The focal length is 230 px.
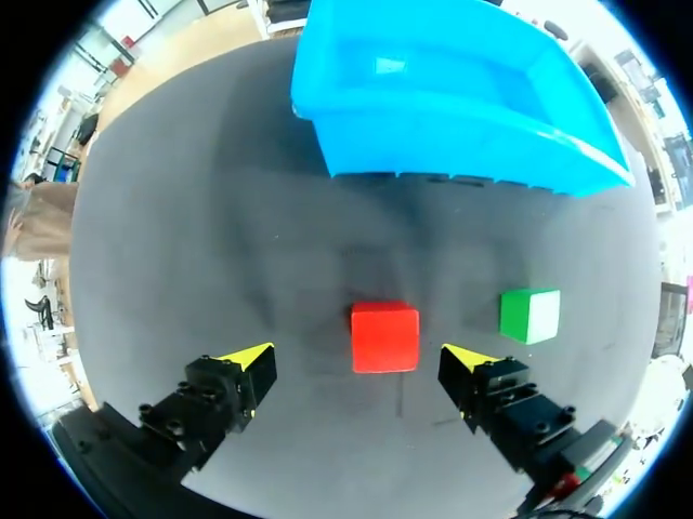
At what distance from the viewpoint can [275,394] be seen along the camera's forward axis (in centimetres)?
11.7

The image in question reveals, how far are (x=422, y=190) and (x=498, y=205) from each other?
0.177ft

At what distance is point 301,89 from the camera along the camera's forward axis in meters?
0.05

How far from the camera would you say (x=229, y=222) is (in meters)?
0.12

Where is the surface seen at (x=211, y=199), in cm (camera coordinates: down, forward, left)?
(-4.2, 12.2, 9.4)

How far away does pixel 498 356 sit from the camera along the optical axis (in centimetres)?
12.0

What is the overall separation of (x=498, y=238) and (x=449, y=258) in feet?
0.13

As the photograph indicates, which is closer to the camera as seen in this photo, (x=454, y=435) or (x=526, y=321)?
(x=526, y=321)

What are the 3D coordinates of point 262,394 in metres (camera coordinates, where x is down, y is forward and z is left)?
(0.057, 0.082, 0.041)

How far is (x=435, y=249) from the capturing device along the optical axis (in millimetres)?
122

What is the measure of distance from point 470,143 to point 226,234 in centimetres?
13.9

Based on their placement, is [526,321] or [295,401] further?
[295,401]

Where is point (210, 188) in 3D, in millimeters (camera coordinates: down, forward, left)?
(-50, 122, 97)

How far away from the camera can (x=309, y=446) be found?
0.12m

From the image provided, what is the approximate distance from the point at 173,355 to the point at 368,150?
0.596 ft

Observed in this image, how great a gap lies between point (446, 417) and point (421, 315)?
0.08 metres

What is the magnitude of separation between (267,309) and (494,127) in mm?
140

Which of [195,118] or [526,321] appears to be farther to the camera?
[195,118]

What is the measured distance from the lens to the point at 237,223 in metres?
0.12

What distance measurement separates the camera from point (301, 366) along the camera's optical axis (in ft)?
0.39

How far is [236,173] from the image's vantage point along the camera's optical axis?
0.404ft
